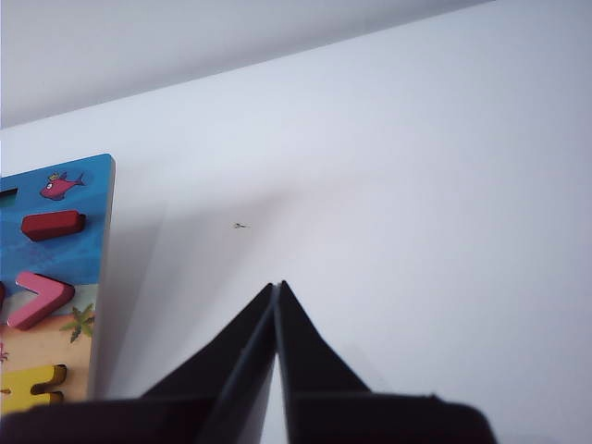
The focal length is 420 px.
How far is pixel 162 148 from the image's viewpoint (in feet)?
1.333

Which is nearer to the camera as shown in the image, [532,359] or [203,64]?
[532,359]

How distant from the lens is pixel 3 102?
0.536 meters

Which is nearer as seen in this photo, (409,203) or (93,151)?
(409,203)

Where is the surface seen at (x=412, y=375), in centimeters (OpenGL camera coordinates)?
(5.1, -7.2, -19.6)

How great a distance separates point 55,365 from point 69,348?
11 mm

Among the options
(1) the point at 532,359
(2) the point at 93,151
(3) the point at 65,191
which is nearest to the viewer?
(1) the point at 532,359

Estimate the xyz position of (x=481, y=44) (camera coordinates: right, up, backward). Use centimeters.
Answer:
(17.7, 17.3, -41.6)

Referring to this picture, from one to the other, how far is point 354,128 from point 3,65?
44.2 centimetres

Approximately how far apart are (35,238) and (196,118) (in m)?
0.222

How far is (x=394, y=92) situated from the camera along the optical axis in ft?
1.274

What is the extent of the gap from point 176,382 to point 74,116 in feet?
1.755

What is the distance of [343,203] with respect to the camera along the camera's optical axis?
29.3 centimetres

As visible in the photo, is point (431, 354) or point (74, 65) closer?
point (431, 354)

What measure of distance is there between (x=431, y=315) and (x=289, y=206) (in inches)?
5.08

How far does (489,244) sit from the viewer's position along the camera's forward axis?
24.1 cm

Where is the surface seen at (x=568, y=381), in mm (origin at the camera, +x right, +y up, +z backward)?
(114, -69, -180)

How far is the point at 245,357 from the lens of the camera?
76 millimetres

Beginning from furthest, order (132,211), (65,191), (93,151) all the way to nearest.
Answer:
(93,151), (132,211), (65,191)

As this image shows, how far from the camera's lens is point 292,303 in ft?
0.330

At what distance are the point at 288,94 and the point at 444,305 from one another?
0.288 meters

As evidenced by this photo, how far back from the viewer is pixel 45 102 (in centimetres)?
54.1

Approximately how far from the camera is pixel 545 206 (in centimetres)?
25.2
